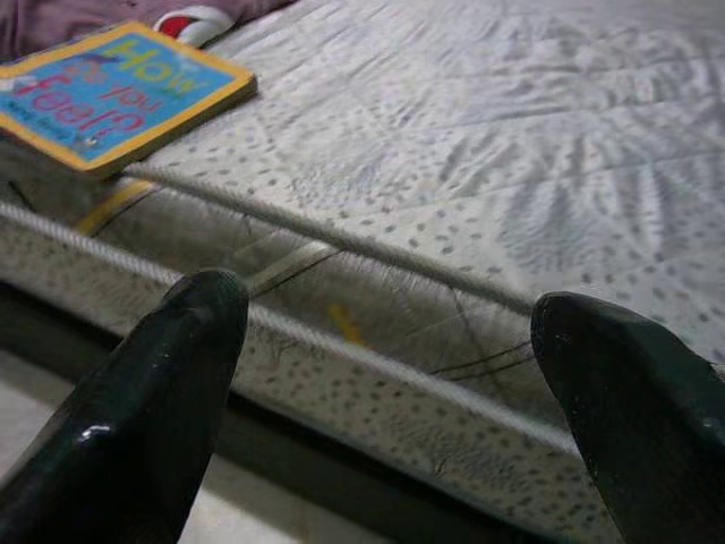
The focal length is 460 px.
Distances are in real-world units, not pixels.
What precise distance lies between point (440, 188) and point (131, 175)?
0.224 meters

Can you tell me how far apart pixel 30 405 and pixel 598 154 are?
2.400 ft

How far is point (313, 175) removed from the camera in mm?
339

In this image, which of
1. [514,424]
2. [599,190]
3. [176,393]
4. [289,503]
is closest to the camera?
[176,393]

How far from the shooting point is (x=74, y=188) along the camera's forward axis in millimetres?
335

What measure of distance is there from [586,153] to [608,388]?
0.365 meters

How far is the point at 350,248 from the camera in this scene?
28.9 centimetres

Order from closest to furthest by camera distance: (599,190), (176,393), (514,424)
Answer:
1. (176,393)
2. (514,424)
3. (599,190)

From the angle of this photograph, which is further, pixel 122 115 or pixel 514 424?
pixel 122 115

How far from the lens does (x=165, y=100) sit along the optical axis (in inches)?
14.93

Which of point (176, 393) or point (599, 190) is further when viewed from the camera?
point (599, 190)

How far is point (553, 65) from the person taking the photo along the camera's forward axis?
0.524 meters

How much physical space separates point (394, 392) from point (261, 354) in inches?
4.41

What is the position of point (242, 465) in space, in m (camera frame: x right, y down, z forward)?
(-0.146, 0.234, 0.553)

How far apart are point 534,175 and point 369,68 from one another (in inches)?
8.99

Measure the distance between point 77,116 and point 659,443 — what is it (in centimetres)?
41.3

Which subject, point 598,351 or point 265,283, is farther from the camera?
point 265,283

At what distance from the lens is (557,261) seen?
0.944 feet

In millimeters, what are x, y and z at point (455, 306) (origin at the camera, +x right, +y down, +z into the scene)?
(54, 20, 268)

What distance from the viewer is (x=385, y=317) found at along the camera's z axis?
0.932ft

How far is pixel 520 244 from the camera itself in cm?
29.7

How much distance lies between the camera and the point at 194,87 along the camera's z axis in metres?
0.397

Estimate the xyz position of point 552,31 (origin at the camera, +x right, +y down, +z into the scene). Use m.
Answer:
(0.255, -0.325, 0.613)
